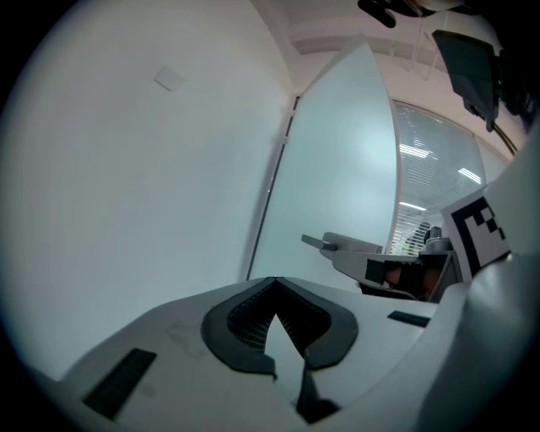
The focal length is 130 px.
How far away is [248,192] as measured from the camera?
2.924 feet

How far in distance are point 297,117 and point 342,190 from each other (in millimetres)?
835

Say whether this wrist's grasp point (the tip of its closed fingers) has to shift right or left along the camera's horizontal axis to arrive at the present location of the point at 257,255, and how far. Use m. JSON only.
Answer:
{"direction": "left", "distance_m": 0.126}

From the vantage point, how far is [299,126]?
3.360 feet

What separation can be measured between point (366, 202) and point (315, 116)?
2.891 ft

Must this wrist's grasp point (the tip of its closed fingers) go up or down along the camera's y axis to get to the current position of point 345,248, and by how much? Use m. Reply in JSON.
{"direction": "down", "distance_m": 0.032}

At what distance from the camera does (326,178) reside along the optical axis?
2.902 ft

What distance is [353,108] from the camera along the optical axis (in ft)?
2.67

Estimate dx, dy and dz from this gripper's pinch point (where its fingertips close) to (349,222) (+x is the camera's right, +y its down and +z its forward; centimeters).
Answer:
(52.2, -0.7, 67.6)

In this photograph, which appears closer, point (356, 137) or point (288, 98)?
point (356, 137)

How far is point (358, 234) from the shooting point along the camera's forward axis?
753mm

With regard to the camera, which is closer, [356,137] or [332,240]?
[332,240]

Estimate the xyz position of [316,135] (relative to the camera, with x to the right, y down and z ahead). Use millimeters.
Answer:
(383, -681, 945)

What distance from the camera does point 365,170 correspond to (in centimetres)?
76.3

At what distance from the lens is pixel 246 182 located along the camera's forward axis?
0.85 meters

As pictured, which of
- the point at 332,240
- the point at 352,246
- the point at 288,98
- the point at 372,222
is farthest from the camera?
the point at 288,98

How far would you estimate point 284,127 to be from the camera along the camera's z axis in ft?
3.43

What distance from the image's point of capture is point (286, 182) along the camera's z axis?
101.7cm

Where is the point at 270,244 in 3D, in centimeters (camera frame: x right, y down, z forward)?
(-1.0, 23.3, 101.4)

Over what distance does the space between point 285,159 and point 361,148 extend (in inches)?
24.36

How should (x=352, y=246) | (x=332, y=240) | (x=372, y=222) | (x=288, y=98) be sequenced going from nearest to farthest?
(x=352, y=246) → (x=332, y=240) → (x=372, y=222) → (x=288, y=98)

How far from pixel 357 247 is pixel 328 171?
0.77 m

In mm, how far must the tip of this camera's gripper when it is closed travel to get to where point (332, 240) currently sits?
288

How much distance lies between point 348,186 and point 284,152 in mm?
603

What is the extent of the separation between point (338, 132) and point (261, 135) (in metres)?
0.63

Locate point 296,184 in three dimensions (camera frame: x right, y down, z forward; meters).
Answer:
(0.196, -0.246, 0.978)
